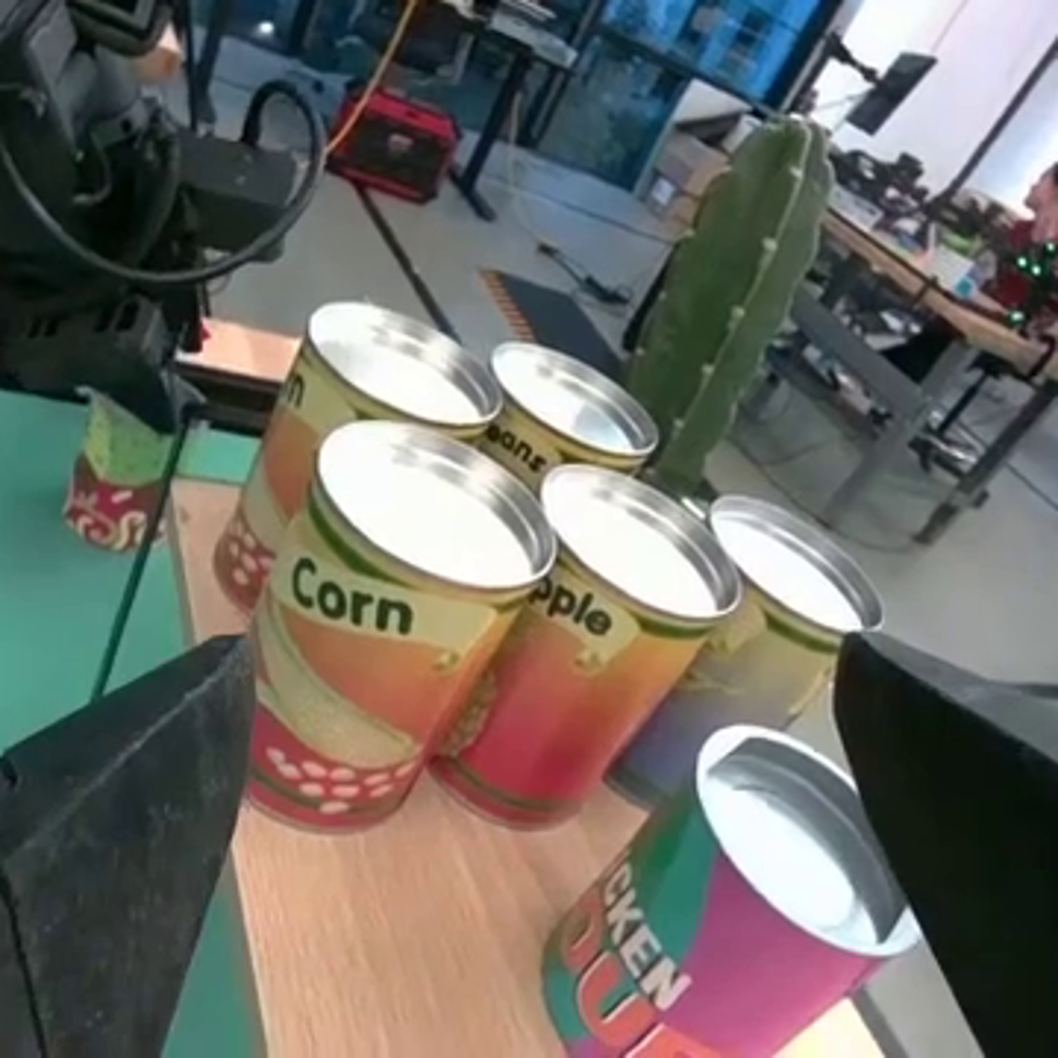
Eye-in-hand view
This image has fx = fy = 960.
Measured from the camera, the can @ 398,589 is 22.8 centimetres away.
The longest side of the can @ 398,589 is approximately 11.8 centimetres.
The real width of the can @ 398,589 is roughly 6.3 centimetres.
